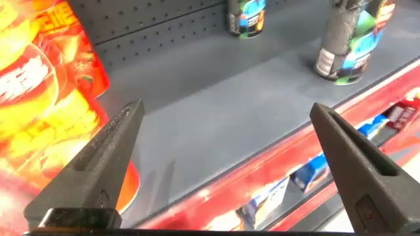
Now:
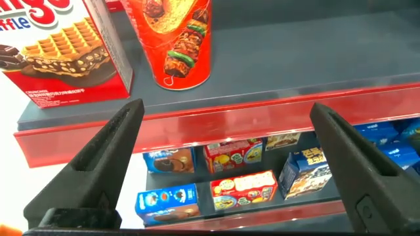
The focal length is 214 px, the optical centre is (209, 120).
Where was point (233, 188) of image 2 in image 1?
out of view
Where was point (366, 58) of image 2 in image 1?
[272, 115]
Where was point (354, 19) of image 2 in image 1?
[252, 73]
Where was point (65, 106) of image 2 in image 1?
out of view
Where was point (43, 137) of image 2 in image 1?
out of view
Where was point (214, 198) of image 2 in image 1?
out of view
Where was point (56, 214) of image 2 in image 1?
on the gripper
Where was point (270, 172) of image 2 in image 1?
[232, 212]
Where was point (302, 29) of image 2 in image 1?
[213, 96]
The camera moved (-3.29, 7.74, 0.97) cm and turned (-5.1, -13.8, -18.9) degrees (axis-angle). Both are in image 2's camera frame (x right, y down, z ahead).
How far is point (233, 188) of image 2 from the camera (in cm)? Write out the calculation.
In image 1: out of view, so can't triangulate
Estimated depth ≈ 46.5 cm
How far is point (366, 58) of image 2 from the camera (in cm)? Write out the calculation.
In image 1: (272, 115)
Lens distortion: small
Corrected for the turn = (272, 115) rotated by (5.1, 13.8, 18.9) degrees = (334, 127)
Parallax in y = 127 - 58 = 69 px
Pixels from centre = 127 - 120 = 7 px
Depth = (focal length × move down - pixels from centre × move ahead) / parallax = (214 × 7.74 - 7 × 0.97) / 69 = (1656.36 - 6.79) / 69 = 1649.57 / 69 = 23.9 cm
